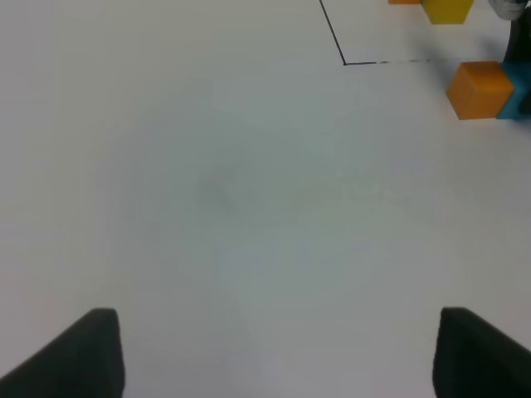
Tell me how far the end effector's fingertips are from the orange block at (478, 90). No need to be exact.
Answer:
16 inches
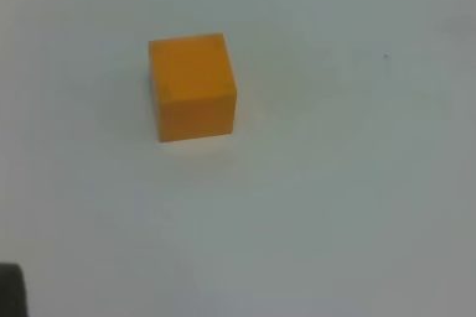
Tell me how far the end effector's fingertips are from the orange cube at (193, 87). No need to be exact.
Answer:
10 inches
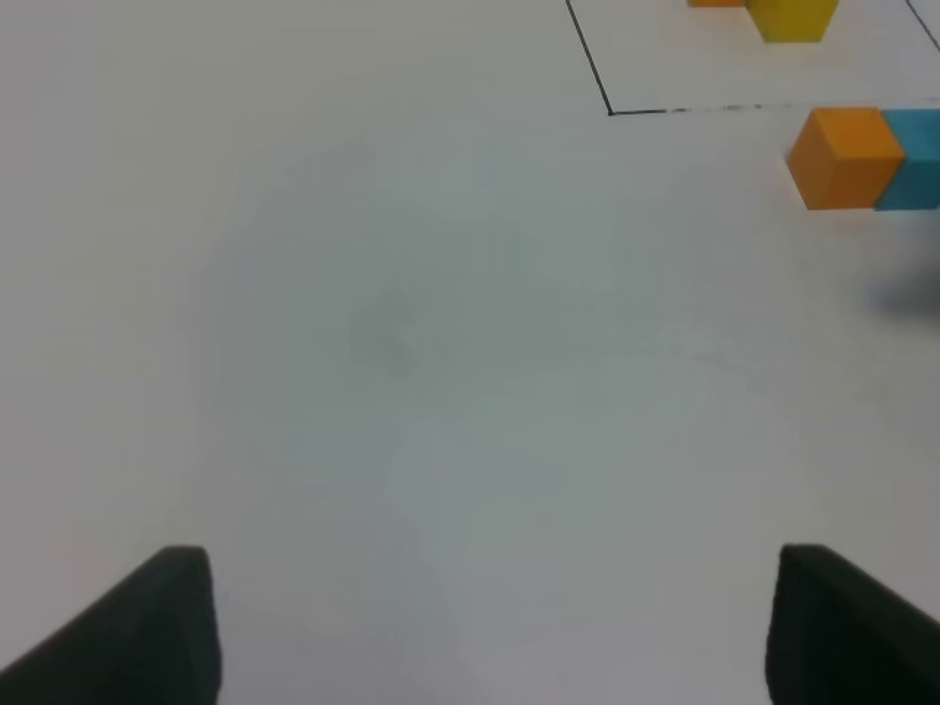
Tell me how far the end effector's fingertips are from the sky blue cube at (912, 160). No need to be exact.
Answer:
17 inches
